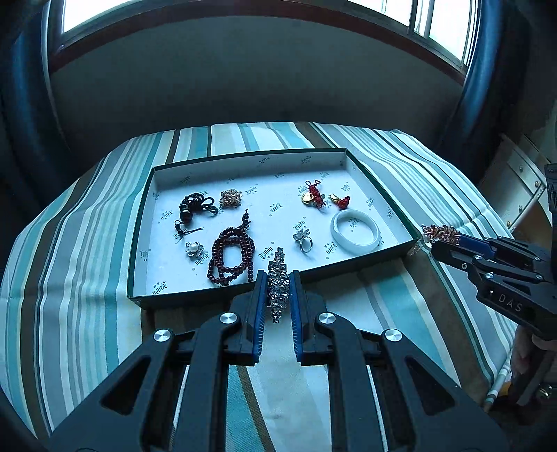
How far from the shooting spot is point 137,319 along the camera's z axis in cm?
17.0

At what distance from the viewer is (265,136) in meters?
0.434

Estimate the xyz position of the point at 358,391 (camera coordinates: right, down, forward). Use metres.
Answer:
(0.022, 0.045, 0.042)

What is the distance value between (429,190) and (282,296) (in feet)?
1.375

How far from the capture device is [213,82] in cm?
57.9

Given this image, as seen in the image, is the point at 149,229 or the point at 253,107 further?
the point at 253,107

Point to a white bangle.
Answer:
(354, 231)

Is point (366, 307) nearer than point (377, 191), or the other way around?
point (366, 307)

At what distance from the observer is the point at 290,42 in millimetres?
525

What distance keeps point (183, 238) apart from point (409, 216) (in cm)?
33.9

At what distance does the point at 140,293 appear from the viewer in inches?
6.87

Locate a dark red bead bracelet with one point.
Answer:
(231, 255)

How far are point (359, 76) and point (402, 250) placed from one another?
0.782 metres

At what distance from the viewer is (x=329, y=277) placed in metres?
0.225

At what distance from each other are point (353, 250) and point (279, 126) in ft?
1.304

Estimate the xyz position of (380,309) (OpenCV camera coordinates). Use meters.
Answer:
(0.112, 0.093, 0.202)

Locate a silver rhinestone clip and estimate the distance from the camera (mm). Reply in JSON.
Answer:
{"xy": [277, 288], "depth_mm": 118}

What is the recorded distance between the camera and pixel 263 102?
0.685 metres

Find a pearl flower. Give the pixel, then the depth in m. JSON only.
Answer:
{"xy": [193, 249], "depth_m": 0.225}

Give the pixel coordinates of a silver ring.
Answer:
(303, 239)

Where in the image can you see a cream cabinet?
(518, 181)

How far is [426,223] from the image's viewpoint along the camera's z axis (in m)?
0.298

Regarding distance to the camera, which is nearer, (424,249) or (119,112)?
(424,249)
